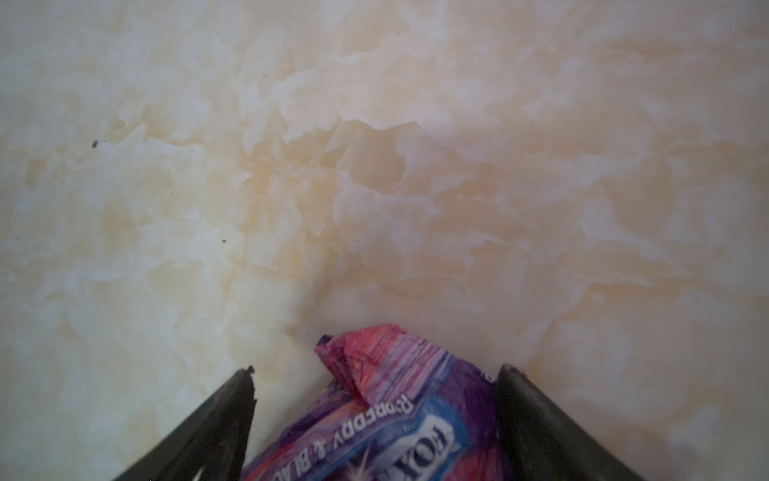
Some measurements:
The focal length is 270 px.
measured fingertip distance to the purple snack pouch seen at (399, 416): 0.025 metres
